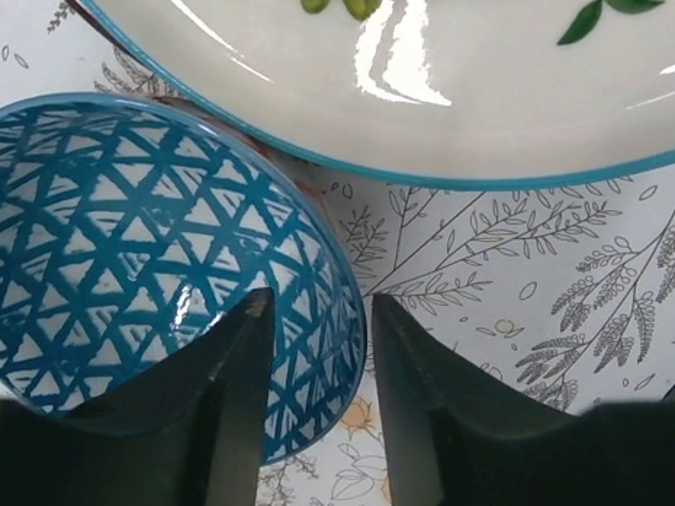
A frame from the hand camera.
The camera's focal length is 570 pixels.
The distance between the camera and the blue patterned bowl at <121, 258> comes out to 7.4 inches.
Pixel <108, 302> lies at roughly 7.4 inches from the camera.
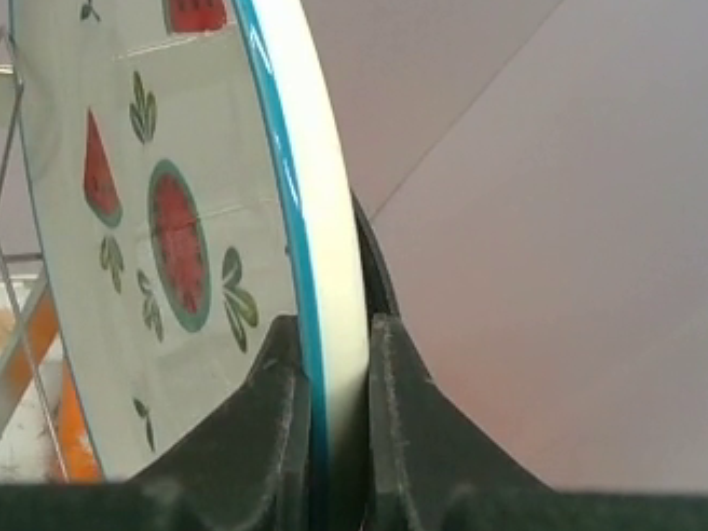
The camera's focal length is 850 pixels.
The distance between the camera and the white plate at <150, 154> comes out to 8.2 inches.
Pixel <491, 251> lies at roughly 25.6 inches from the camera.
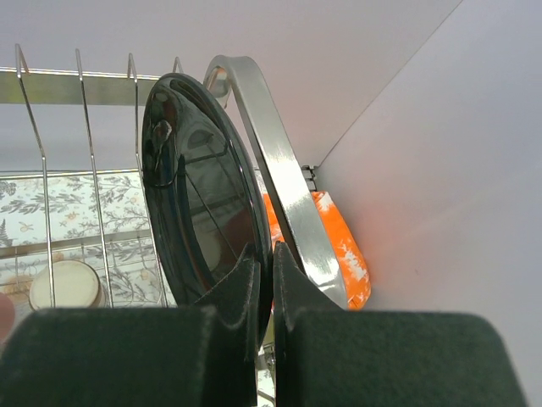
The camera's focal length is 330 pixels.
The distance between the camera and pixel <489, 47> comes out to 16.2 inches.
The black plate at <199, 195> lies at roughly 7.4 inches from the camera.
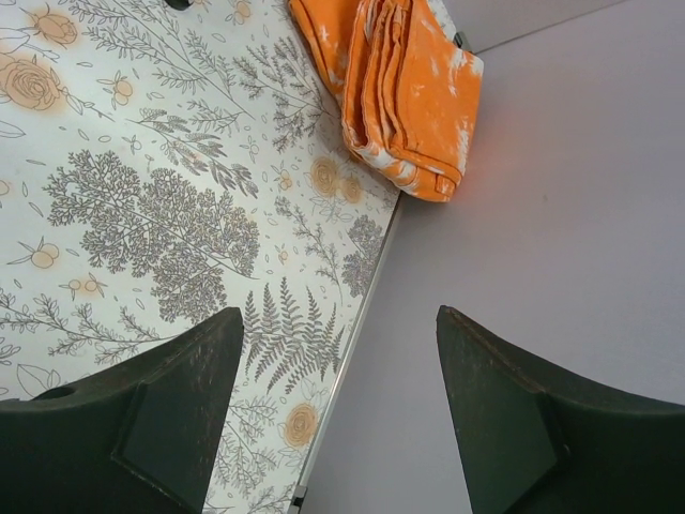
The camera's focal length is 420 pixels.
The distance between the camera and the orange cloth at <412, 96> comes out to 16.3 inches.
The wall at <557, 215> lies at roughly 16.9 inches from the camera.
